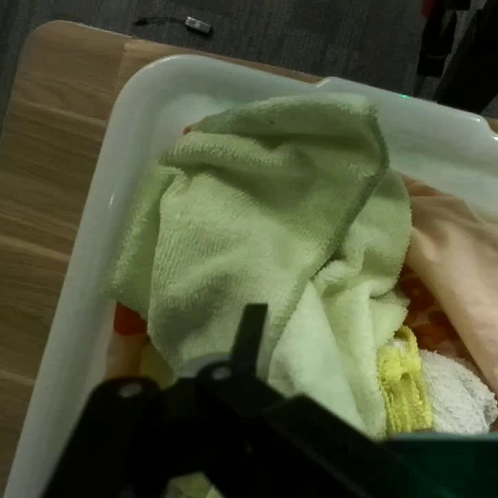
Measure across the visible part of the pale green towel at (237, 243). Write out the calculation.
Actual size ≈ 14.0 cm
Edges: (129, 224), (399, 272)
Apparent size = √((399 - 129)² + (272 - 224)²) = 274 px
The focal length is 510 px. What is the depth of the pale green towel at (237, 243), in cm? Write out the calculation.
Distance = focal length × actual size / apparent size = 510 × 14.0 / 274 = 26.1 cm
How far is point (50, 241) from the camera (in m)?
0.622
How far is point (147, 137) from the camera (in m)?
0.252
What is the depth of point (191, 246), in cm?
23.6
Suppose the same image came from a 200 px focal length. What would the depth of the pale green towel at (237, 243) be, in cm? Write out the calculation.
Distance = focal length × actual size / apparent size = 200 × 14.0 / 274 = 10.2 cm
